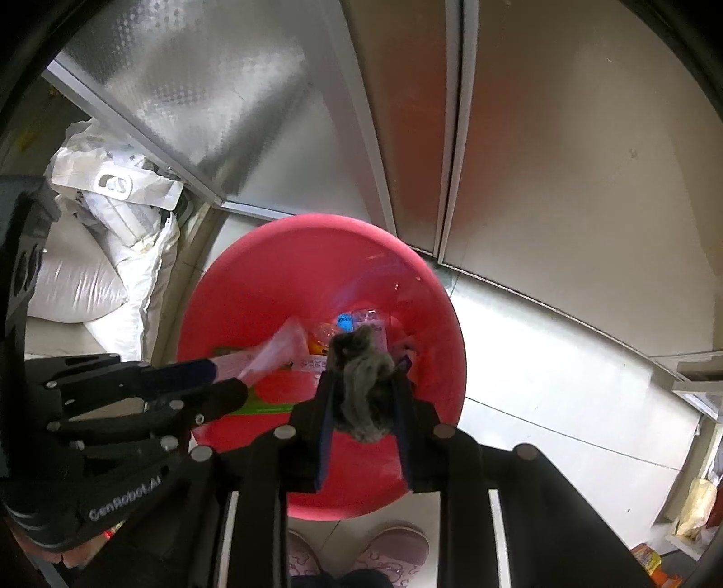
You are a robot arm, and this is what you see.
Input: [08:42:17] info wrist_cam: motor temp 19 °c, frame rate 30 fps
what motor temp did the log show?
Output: the log showed a motor temp of 19 °c.
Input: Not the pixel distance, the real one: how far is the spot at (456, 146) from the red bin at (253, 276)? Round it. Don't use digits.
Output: Seven inches
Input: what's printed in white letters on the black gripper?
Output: genrobot.ai
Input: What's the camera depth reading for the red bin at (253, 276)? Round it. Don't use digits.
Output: Nine inches
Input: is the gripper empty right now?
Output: no, it's holding something grey and fuzzy
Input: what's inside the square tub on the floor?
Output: the tub is round, not square; it has some plastic packaging in it
